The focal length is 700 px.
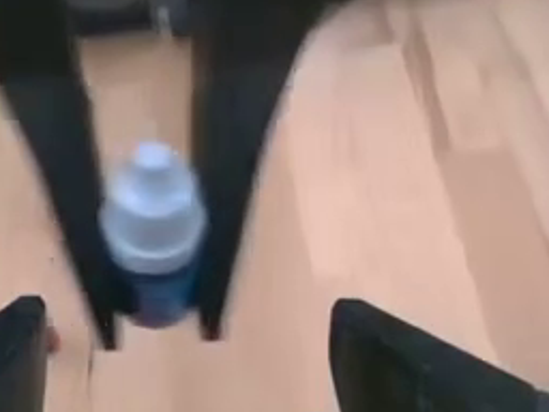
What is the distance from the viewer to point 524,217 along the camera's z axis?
481mm

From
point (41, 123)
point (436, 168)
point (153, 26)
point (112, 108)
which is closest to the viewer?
point (41, 123)

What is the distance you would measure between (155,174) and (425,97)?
444 mm

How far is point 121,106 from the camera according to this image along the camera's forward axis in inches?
21.31

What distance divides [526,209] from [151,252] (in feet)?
1.326

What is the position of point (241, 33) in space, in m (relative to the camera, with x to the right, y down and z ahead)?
(-0.006, -0.031, 0.126)

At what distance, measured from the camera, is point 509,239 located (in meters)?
0.472

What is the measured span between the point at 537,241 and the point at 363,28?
0.211 metres

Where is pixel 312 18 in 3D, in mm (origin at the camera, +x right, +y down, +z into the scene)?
(6, -33, 128)

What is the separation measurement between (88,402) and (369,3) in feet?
1.250

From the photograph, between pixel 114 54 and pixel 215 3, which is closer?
pixel 215 3

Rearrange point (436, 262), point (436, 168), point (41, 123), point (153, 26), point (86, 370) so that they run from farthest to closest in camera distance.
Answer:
point (153, 26) → point (436, 168) → point (436, 262) → point (86, 370) → point (41, 123)

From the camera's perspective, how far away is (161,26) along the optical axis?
570 mm

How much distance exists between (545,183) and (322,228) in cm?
14.3

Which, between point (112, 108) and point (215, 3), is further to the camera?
point (112, 108)

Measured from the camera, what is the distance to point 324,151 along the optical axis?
0.512 meters

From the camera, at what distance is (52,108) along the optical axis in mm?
122

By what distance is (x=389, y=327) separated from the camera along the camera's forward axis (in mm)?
101

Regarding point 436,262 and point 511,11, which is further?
point 511,11

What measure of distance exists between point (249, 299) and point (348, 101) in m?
0.173

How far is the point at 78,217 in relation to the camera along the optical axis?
126mm

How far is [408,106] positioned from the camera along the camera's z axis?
1.742 ft

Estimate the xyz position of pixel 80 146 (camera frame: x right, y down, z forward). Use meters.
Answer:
(-0.036, -0.011, 0.124)
